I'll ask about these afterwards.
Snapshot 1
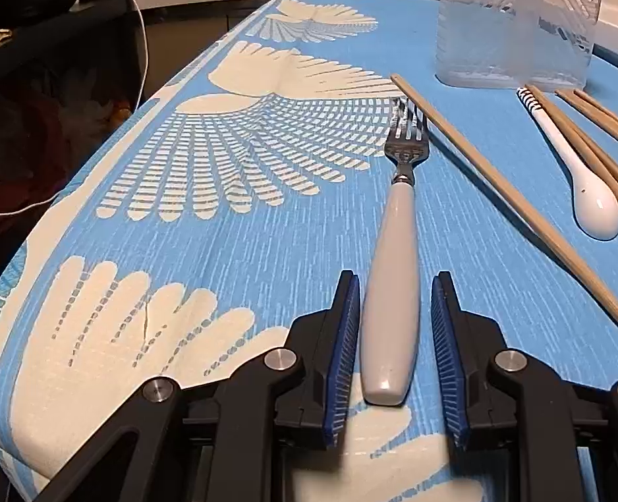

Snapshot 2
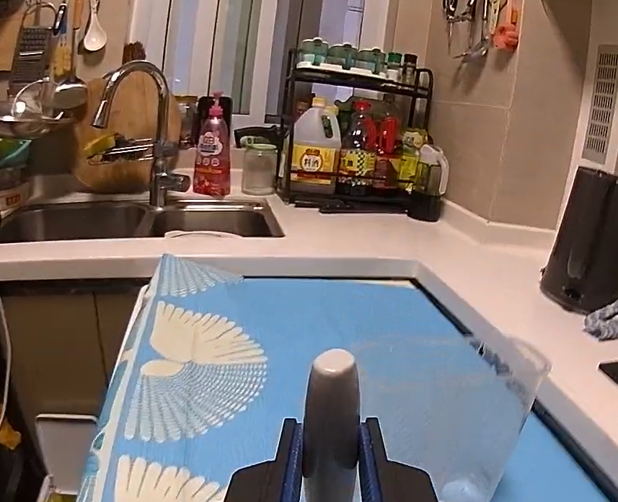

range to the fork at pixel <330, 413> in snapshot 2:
10.0 centimeters
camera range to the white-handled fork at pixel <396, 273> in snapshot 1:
12.6 centimeters
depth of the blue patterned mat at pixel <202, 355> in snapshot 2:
52.3 centimeters
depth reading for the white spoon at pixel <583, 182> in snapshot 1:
15.6 centimeters
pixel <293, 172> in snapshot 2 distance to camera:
113.6 centimeters
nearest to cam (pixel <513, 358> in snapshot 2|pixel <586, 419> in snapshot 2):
Pixel <513, 358> in snapshot 2
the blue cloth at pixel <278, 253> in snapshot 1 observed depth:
15.3 centimeters
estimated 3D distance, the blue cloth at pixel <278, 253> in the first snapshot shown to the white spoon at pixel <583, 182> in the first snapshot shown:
14.2 centimeters
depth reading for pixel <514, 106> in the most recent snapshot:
87.9 centimeters
